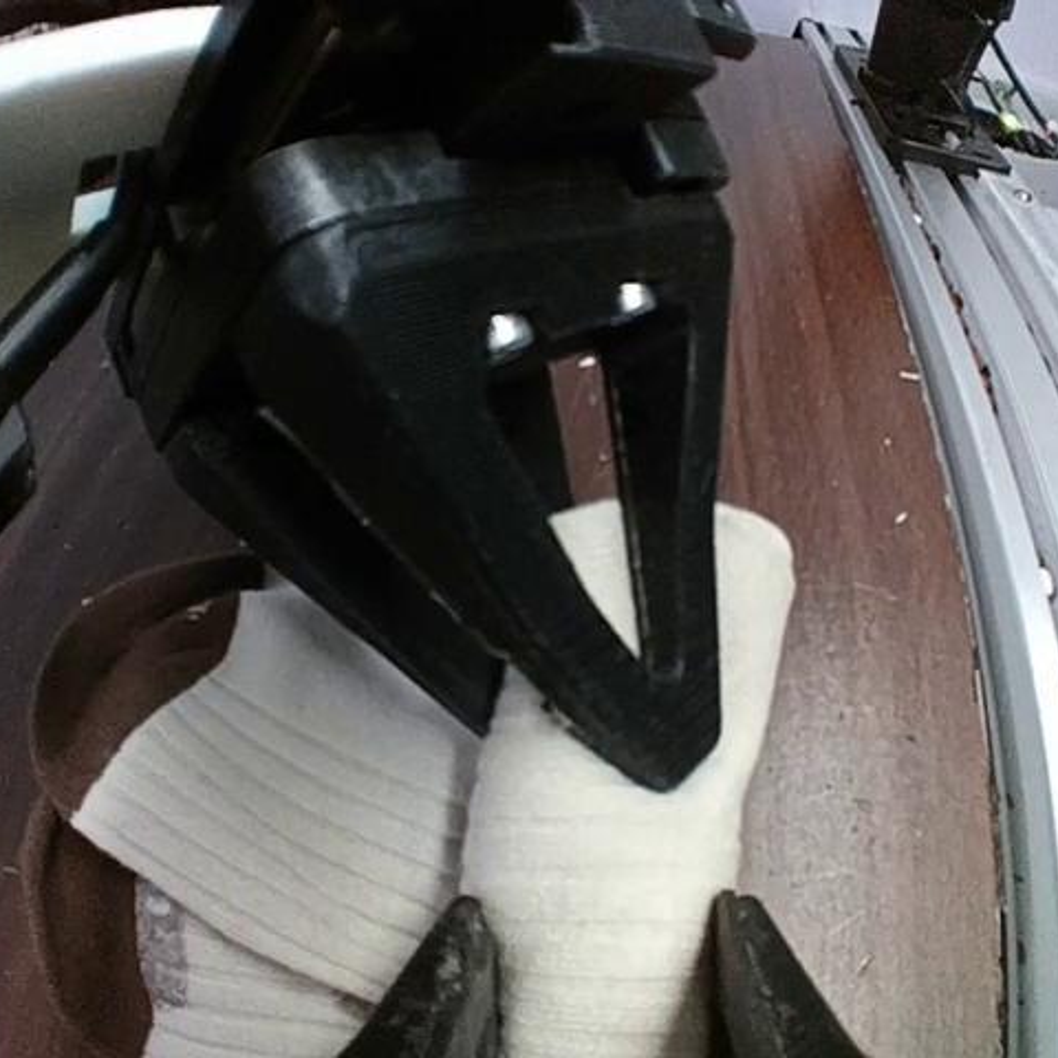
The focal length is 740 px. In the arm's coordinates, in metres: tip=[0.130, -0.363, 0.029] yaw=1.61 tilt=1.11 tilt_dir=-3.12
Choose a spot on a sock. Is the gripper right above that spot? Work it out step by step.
Sock: pixel (598, 871)
Going straight down, the gripper lands at: (602, 928)
Gap right in the picture ≈ -0.002 m
Gap up in the picture ≈ 0.005 m
Picture right, in the arm's axes = (cos(yaw), sin(yaw)) = (cos(1.61), sin(1.61)) = (-0.039, 0.999)
Picture up, in the arm's axes = (-sin(yaw), cos(yaw)) = (-0.999, -0.039)
Move = gap right × picture right + gap up × picture up = -0.002 × (-0.039, 0.999) + 0.005 × (-0.999, -0.039) = (-0.005, -0.002) m
New position = tip + move = (0.130, -0.363) + (-0.005, -0.002) = (0.125, -0.365) m
Distance to move = √((-0.005)² + (-0.002)²) = 0.005 m
Lined up (within 0.02 m)? 0.005 < 0.02, so yes
